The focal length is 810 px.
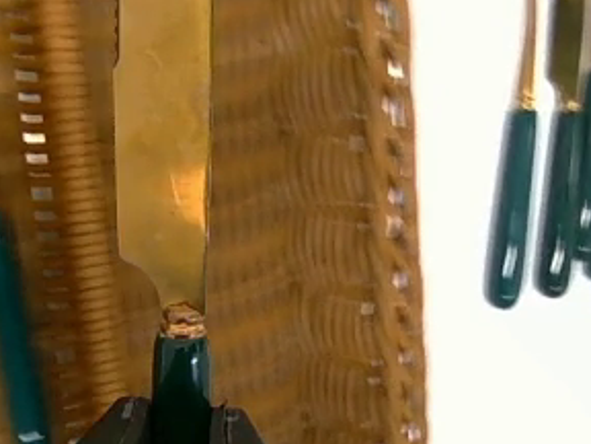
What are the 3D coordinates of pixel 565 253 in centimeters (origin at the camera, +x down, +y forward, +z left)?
(1.5, 37.5, -12.0)

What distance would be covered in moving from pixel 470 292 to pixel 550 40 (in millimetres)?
113

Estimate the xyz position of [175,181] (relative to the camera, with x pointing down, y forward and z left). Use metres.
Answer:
(-0.007, 0.135, 0.020)

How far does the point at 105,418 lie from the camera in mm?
125

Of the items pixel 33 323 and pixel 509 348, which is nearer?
pixel 33 323

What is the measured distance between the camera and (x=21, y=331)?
9.18 inches

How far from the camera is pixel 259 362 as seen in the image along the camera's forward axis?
290 mm

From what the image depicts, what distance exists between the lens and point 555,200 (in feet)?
1.23

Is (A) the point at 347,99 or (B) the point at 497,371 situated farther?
(B) the point at 497,371

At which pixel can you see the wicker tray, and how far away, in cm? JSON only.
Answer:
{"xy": [341, 241], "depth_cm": 26.9}

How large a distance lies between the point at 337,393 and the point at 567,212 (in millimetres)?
153

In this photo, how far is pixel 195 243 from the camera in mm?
138

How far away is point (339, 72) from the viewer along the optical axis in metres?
0.26

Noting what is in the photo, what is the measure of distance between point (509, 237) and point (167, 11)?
0.26 metres

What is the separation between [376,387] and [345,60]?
0.10 metres

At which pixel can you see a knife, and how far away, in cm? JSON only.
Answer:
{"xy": [167, 138], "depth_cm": 13.3}

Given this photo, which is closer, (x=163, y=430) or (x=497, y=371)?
(x=163, y=430)

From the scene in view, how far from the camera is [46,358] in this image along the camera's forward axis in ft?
0.79

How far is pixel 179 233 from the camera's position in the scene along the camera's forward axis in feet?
0.45
